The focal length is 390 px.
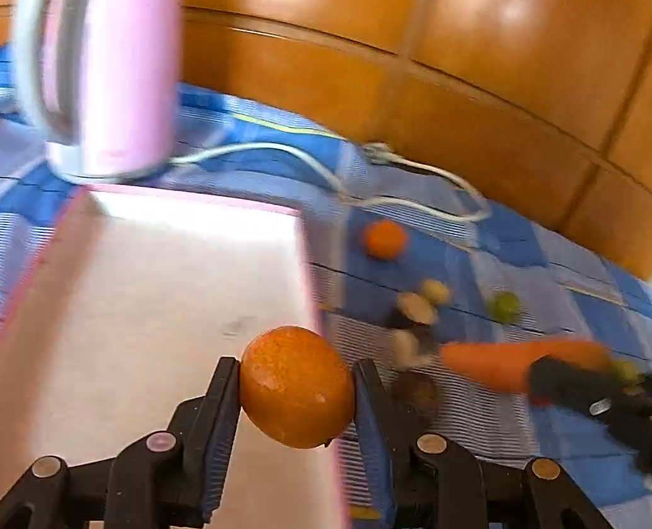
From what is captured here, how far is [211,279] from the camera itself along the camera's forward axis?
280mm

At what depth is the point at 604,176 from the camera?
0.556m

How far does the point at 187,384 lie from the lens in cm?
21.0

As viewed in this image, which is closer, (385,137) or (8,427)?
(8,427)

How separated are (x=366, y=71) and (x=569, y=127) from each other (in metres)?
0.343

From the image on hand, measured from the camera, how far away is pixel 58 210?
289 millimetres

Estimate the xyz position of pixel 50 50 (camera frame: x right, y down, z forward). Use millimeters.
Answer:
(-227, -183, 227)

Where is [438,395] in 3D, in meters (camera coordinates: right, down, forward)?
(0.077, 0.088, 0.244)

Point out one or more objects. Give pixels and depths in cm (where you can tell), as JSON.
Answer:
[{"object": "carrot", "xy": [513, 363]}, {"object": "orange", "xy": [298, 386], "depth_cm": 10.4}, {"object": "pink-rimmed tray", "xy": [146, 307], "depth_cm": 24.2}, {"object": "pink kettle", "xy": [102, 54], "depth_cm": 24.9}]

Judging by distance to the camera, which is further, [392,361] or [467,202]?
[467,202]

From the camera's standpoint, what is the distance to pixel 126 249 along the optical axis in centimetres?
27.6

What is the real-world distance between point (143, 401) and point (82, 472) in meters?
0.139

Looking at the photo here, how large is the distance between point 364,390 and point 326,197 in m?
0.307

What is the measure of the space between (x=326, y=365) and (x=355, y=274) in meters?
0.238

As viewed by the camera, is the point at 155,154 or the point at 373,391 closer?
the point at 373,391

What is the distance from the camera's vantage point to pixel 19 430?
0.479 feet

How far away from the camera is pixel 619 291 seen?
537 millimetres

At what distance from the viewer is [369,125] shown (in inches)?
20.87
